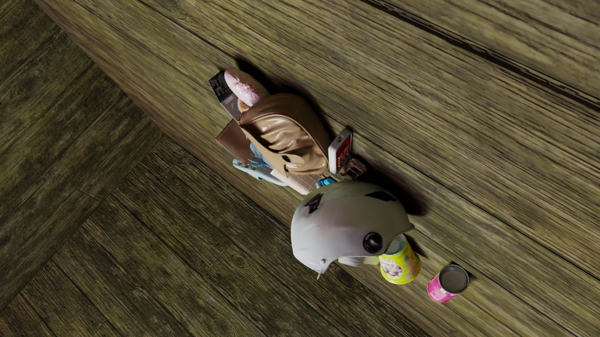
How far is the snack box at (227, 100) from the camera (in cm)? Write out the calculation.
Edges: (214, 75), (239, 122)
Actual size across the line of sight ≈ 12.6 cm
Size in the image = √((239 - 214)² + (122 - 75)²) = 53 px
Focal length ≈ 430 px
Depth = focal length × actual size / size in the image = 430 × 12.6 / 53 = 102.2 cm
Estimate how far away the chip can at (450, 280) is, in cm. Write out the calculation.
Edges: (432, 299), (463, 268)
Actual size across the line of sight ≈ 11.2 cm
Size in the image = √((463 - 432)² + (299 - 268)²) = 44 px
Depth = focal length × actual size / size in the image = 430 × 11.2 / 44 = 109.5 cm
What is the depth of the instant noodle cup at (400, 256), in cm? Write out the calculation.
Edges: (391, 242), (415, 278)
Actual size across the line of sight ≈ 11.5 cm
Size in the image = √((415 - 391)² + (278 - 242)²) = 43 px
Depth = focal length × actual size / size in the image = 430 × 11.5 / 43 = 115.0 cm
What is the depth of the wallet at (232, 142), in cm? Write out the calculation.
Edges: (223, 128), (253, 157)
Actual size across the line of sight ≈ 12.5 cm
Size in the image = √((253 - 223)² + (157 - 128)²) = 42 px
Depth = focal length × actual size / size in the image = 430 × 12.5 / 42 = 128.0 cm
